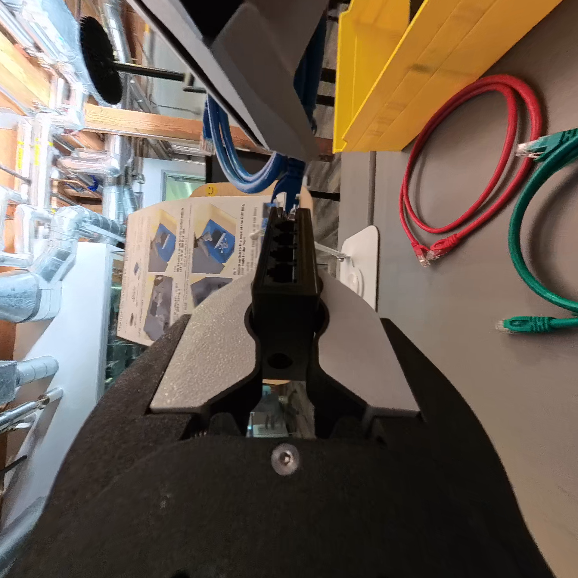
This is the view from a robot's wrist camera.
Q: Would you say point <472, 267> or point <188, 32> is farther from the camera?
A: point <472, 267>
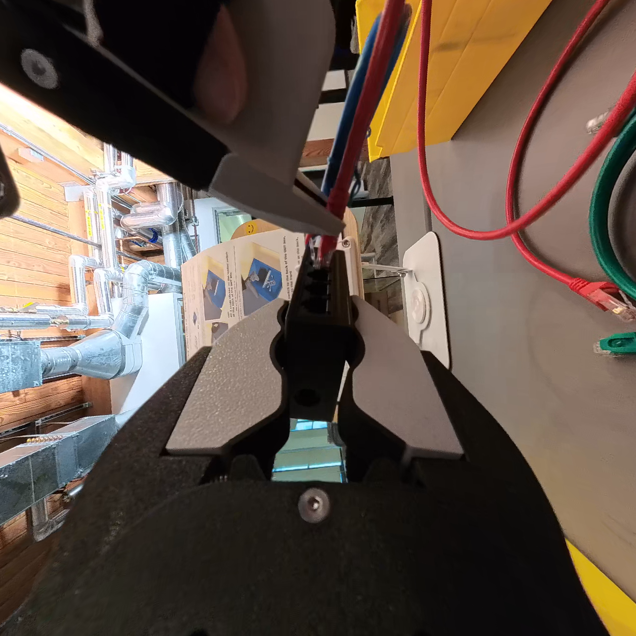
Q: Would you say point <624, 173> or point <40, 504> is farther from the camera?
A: point <40, 504>
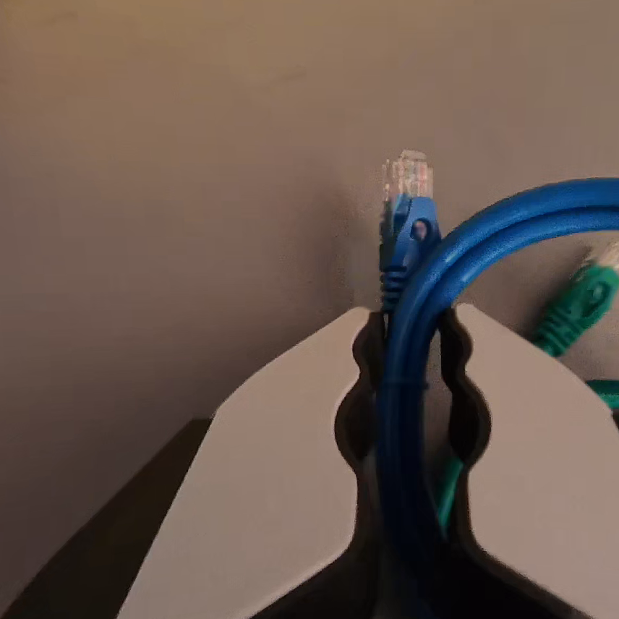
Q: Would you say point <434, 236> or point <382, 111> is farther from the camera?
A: point <382, 111>
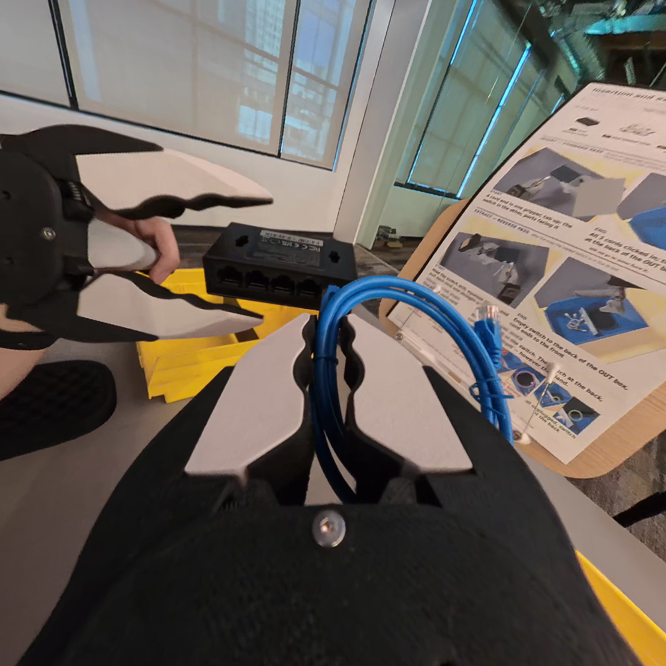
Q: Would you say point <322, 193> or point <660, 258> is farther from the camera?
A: point <322, 193>
